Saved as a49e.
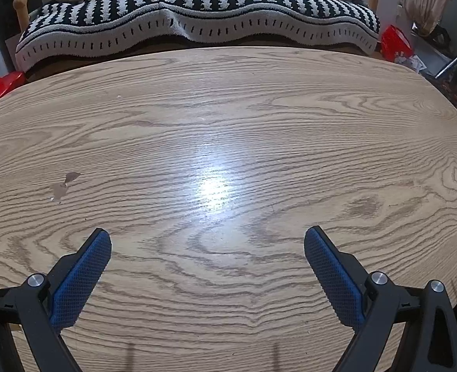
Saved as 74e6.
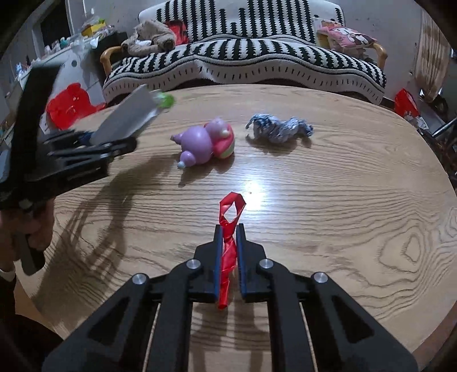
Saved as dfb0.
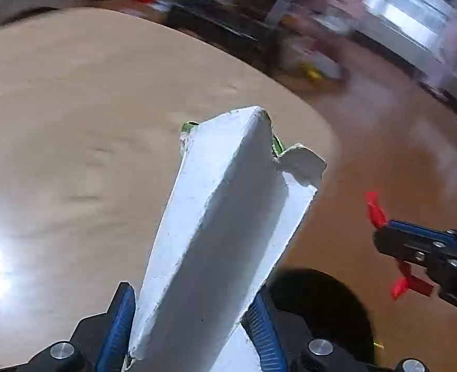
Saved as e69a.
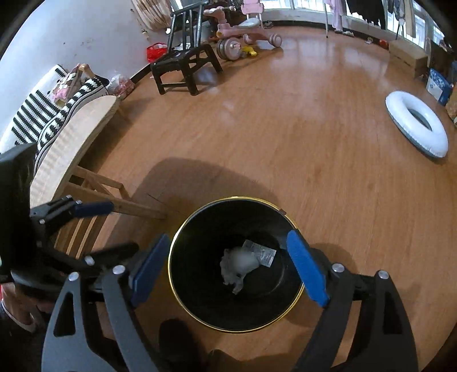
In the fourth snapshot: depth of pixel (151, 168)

Along the camera's viewing axis, pixel (151, 168) is 79.8 centimeters out.

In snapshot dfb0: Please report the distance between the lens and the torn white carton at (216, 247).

The distance between the camera and the torn white carton at (216, 247) comes out to 9.4 centimeters.

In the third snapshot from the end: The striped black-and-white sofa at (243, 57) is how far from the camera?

The camera sees the striped black-and-white sofa at (243, 57) at a depth of 62.3 centimeters.

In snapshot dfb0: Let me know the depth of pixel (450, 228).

Pixel (450, 228) is at a depth of 116.3 centimeters.

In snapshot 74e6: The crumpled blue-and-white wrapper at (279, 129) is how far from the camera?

The depth of the crumpled blue-and-white wrapper at (279, 129) is 20.1 centimeters.

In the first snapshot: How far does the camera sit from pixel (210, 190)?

Seen from the camera, pixel (210, 190) lies at a depth of 22.7 centimeters.

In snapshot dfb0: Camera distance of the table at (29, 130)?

From where the picture was taken, the table at (29, 130) is about 24.7 centimeters away.

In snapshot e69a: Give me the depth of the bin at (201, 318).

Measured from the camera, the bin at (201, 318) is 22.9 centimeters away.

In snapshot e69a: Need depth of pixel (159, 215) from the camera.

The range from the camera to pixel (159, 215) is 61.0 centimeters.

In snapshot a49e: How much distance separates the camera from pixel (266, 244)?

The scene depth at pixel (266, 244) is 20.1 centimeters.

